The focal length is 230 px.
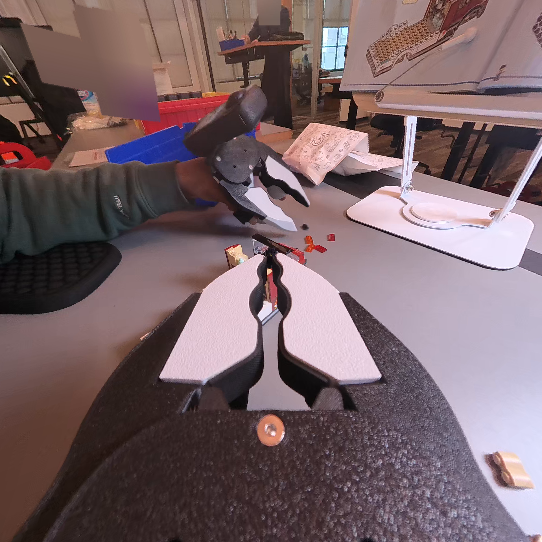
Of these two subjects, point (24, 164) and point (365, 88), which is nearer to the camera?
point (365, 88)

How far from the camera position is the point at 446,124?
11.347 ft

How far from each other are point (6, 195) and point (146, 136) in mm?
307

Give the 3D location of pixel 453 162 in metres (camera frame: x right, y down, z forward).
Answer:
(1.301, -0.777, 1.624)

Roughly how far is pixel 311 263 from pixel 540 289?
24.1 cm

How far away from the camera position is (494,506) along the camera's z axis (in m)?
0.04

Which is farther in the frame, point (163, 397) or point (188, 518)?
point (163, 397)

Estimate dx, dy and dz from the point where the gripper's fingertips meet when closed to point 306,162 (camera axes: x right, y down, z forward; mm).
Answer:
(77, -224, 342)

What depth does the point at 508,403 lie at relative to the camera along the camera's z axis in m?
0.17

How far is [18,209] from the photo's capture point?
28.9 centimetres

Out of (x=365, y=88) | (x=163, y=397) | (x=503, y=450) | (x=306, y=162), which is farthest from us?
(x=306, y=162)

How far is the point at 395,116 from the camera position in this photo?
2082 mm

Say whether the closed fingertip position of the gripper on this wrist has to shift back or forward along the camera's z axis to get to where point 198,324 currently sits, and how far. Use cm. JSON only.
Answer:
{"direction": "back", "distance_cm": 6.4}

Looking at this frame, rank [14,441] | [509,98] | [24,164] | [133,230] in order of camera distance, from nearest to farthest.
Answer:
[14,441] < [509,98] < [133,230] < [24,164]

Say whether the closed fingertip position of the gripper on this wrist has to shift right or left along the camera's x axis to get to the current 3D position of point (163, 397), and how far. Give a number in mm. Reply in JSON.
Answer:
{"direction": "left", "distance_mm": 28}

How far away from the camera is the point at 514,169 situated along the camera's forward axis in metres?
2.28

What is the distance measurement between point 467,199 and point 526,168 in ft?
0.54

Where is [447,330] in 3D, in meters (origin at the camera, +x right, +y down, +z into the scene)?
(0.165, 0.056, 0.213)

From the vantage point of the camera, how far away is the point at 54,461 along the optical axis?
157mm

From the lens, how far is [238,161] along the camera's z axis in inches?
11.42

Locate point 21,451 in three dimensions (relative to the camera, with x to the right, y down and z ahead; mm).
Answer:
(-179, 129, 163)

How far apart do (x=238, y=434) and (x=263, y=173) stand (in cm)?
32.4

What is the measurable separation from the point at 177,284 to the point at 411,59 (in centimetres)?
38.9

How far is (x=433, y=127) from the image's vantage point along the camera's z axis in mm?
2053

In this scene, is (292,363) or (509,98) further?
(509,98)

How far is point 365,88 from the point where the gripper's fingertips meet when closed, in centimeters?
32.8

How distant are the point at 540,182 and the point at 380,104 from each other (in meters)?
2.98
